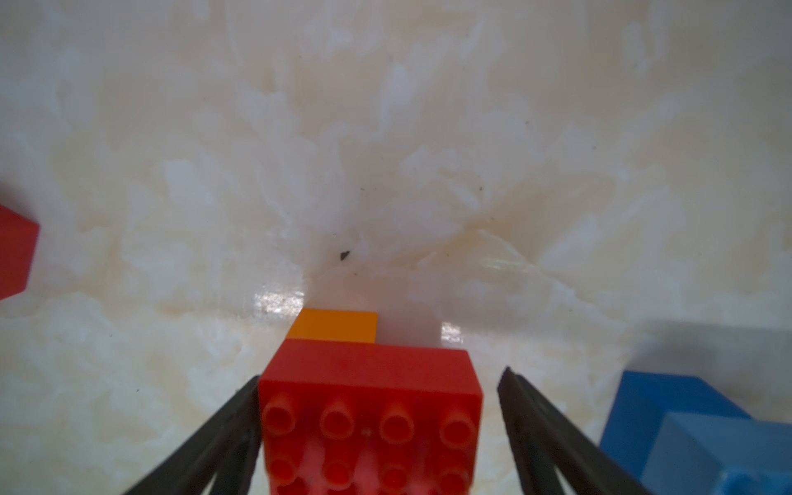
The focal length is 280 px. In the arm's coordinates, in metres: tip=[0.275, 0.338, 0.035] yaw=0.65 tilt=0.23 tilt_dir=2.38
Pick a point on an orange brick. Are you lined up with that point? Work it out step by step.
Orange brick: at (334, 326)
Spot straight below the gripper: (389, 397)
Gap right in the image ≈ -0.020 m
Gap up in the image ≈ 0.018 m
Image right, in the arm's axes = (cos(yaw), sin(yaw)) = (cos(0.65), sin(0.65)) = (0.796, 0.605)
Image up, in the arm's axes = (-sin(yaw), cos(yaw)) = (-0.605, 0.796)
Move = gap right × image right + gap up × image up = -0.020 × (0.796, 0.605) + 0.018 × (-0.605, 0.796) = (-0.027, 0.002) m
Goal = tip + move = (0.275, 0.338) + (-0.027, 0.002) = (0.248, 0.340) m
Length of the move = √((-0.027)² + 0.002²) = 0.027 m
Lined up (within 0.02 m)? 0.027 ≥ 0.02, so no
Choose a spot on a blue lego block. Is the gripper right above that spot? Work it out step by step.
Blue lego block: at (686, 428)
Spot straight below the gripper: (389, 397)
Gap right in the image ≈ 0.102 m
Gap up in the image ≈ -0.008 m
Image right, in the arm's axes = (cos(yaw), sin(yaw)) = (cos(0.65), sin(0.65)) = (0.796, 0.605)
Image up, in the arm's axes = (-sin(yaw), cos(yaw)) = (-0.605, 0.796)
Move = gap right × image right + gap up × image up = 0.102 × (0.796, 0.605) + (-0.008) × (-0.605, 0.796) = (0.086, 0.055) m
Goal = tip + move = (0.275, 0.338) + (0.086, 0.055) = (0.361, 0.393) m
Length of the move = √(0.086² + 0.055²) = 0.102 m
Lined up (within 0.02 m)? 0.102 ≥ 0.02, so no
